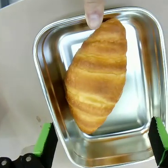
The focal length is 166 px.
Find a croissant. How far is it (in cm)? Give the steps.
Location: (97, 75)
Endpoints: (72, 60), (123, 87)
Apparent span = √((123 − 72)² + (87 − 60)²) = 58 px
Physical span ≈ 6.4 cm
Distance from the camera = focal length × physical span / apparent span = 166 × 6.4 / 58 = 18.3 cm
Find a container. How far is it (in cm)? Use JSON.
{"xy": [159, 59], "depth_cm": 16.2}
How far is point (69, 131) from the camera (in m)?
0.213
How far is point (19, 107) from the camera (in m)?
0.243
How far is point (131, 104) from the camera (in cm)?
22.6
